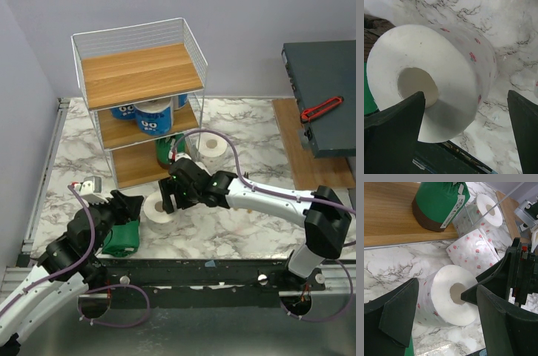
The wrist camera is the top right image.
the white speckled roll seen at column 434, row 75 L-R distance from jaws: 25 millimeters left
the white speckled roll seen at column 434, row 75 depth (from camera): 139 millimeters
